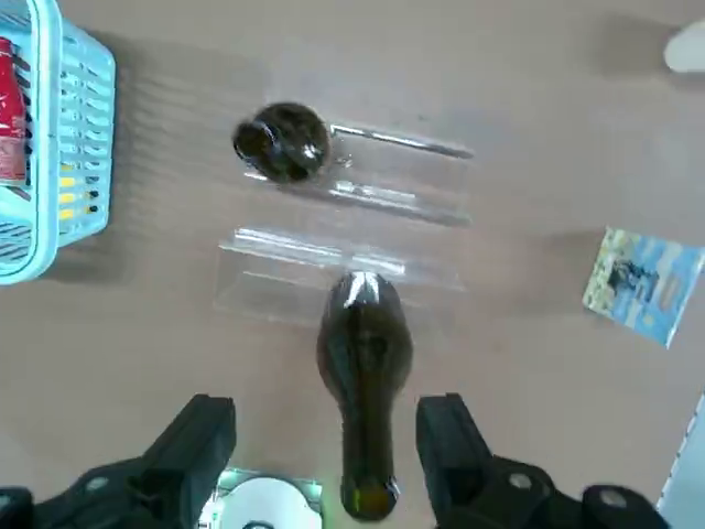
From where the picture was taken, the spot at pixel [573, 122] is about 589mm away.
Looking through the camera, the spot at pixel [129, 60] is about 568mm away.
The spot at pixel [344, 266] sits 632mm from the camera.
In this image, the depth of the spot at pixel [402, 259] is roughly 633mm.
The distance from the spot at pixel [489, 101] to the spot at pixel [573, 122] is 122mm.
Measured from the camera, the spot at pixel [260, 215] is 616mm away.
